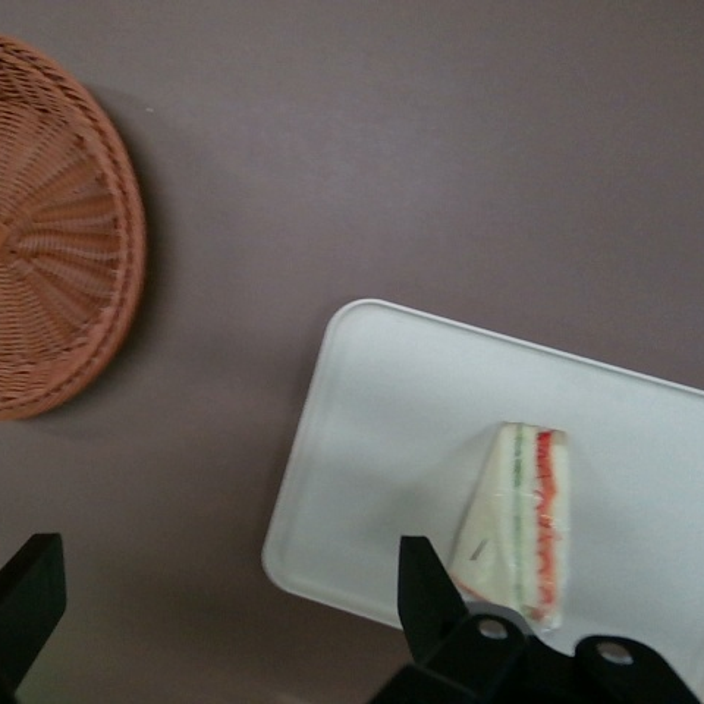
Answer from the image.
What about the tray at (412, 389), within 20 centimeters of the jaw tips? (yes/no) no
